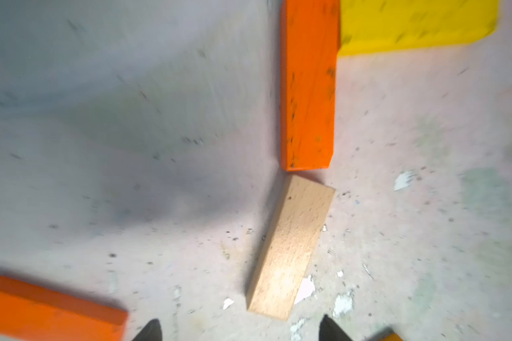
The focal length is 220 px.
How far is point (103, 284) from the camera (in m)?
0.148
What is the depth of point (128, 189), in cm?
13.7
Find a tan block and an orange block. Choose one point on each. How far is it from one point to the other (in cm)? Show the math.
Tan block: at (291, 248), depth ≈ 13.5 cm
Orange block: at (306, 79), depth ≈ 11.8 cm
Offset in the image plane ≈ 8.9 cm
Depth offset = 13.5 - 11.8 = 1.7 cm
Distance = √(offset in the image plane² + depth offset²) = √(8.9² + 1.7²) = 9.1 cm
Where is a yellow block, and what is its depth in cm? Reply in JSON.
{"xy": [416, 17], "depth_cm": 11.6}
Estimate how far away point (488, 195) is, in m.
0.152
